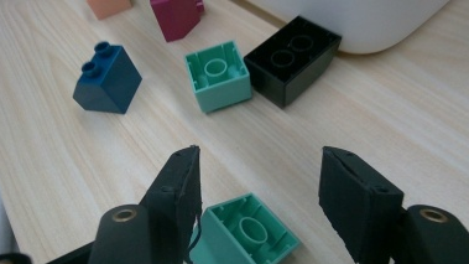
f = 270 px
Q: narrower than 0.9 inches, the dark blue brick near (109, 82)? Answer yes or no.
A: no
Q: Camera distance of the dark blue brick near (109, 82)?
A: 6.2 inches
